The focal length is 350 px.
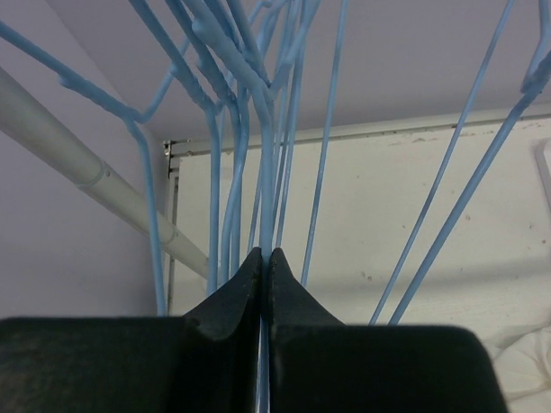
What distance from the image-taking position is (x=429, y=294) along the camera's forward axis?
1.638 ft

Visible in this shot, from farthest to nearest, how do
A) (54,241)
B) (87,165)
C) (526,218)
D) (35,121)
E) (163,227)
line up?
(526,218), (54,241), (163,227), (87,165), (35,121)

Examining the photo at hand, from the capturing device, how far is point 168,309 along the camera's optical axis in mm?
549

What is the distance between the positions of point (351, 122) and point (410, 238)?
0.768ft

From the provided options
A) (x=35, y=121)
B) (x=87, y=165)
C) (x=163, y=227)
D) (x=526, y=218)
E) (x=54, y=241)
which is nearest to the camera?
(x=35, y=121)

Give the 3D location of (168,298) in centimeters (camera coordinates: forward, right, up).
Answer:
(55.6, -16.9, -14.5)

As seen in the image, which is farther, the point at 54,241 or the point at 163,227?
the point at 54,241

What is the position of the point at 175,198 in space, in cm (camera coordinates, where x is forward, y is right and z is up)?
(62.7, -17.8, 1.4)

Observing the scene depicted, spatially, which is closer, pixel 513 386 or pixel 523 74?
pixel 513 386

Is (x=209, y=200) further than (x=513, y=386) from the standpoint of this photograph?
Yes

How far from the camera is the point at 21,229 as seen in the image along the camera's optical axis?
352 mm

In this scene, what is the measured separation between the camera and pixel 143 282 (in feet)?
1.88

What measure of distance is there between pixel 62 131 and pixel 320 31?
363 mm

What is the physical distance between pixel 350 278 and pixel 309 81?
0.30 m

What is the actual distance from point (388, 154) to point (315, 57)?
20.8 cm

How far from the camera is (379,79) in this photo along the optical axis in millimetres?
527

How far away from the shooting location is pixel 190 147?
0.66 m

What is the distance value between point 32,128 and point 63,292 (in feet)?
1.01

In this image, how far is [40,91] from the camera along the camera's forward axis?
0.39 meters

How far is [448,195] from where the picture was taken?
1.795 ft

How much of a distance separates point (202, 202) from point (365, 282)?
0.30 m

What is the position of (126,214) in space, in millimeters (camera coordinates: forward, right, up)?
(244, -103, -6)

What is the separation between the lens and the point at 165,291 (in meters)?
0.56
